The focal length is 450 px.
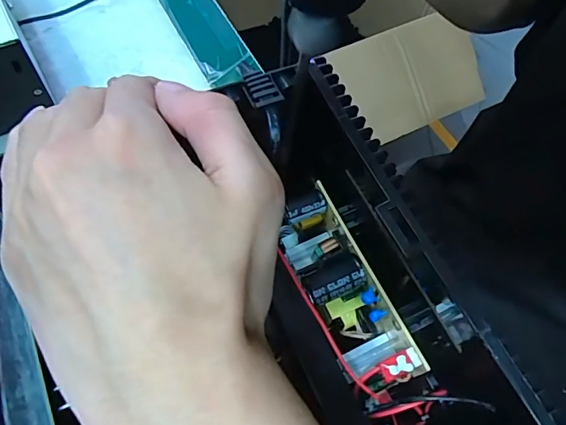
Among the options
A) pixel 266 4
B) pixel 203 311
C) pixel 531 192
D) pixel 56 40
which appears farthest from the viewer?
pixel 266 4

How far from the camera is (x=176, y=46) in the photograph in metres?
0.384

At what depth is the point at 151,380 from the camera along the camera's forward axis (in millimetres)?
114

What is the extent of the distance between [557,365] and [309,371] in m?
0.189

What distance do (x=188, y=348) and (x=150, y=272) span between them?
0.023m

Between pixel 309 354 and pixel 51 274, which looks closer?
pixel 51 274

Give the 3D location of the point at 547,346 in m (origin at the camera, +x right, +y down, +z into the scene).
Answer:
(0.172, 0.088, 0.296)

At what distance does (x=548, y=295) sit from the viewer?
291 millimetres

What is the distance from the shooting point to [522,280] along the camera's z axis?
0.309m

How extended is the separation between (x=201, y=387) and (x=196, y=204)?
0.048 m

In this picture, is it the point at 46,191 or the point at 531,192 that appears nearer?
the point at 46,191

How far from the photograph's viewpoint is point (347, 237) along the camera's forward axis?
0.712ft

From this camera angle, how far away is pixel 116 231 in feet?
0.402

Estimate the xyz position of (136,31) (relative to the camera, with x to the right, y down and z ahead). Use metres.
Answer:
(-0.125, -0.155, 0.390)

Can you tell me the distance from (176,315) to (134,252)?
0.020 m

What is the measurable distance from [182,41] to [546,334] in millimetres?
354

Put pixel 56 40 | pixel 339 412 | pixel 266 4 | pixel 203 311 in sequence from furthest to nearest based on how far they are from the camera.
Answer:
pixel 266 4, pixel 56 40, pixel 339 412, pixel 203 311

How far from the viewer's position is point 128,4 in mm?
398

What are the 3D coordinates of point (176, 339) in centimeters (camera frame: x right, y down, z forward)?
(-2.8, 3.3, 11.8)

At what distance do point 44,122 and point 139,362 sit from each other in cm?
9.1

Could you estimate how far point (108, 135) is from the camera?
0.414 ft

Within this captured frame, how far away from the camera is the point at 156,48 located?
1.252 ft

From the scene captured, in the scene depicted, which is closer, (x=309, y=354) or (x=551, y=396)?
(x=309, y=354)
